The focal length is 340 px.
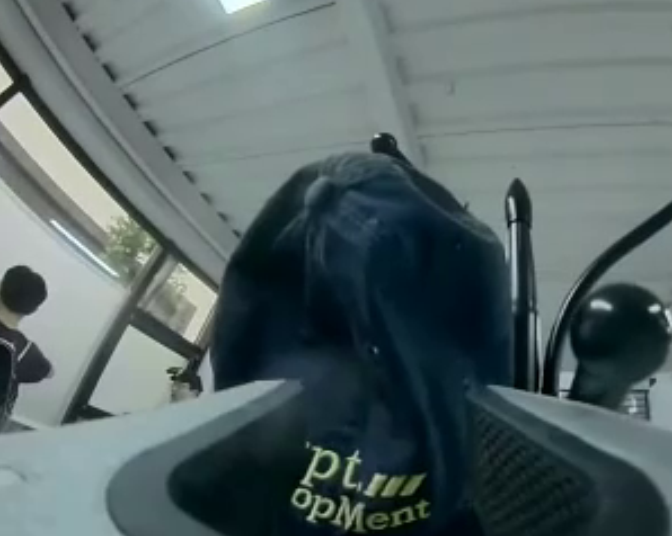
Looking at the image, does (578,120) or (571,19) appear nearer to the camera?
(571,19)

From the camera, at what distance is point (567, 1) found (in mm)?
808

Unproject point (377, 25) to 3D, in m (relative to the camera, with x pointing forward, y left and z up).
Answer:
(1.085, -0.134, 0.910)

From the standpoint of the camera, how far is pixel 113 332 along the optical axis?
2.529m

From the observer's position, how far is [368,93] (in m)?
1.260

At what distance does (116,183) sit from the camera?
7.996 feet

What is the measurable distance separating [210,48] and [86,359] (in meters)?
2.364

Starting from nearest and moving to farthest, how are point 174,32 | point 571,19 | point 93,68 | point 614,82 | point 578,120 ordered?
point 571,19, point 614,82, point 578,120, point 174,32, point 93,68

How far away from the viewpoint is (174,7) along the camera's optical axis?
135.4 centimetres

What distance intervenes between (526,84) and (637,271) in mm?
1633

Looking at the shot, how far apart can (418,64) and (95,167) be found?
2.432 metres

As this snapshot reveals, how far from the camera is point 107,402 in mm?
2488

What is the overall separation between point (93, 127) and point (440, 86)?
89.03 inches

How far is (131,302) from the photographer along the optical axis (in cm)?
266.3

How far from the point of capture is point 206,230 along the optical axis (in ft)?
9.308

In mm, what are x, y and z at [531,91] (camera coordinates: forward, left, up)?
(1160, -809, 735)

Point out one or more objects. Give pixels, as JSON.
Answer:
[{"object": "cap", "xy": [357, 381]}]

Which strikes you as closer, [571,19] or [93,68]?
[571,19]
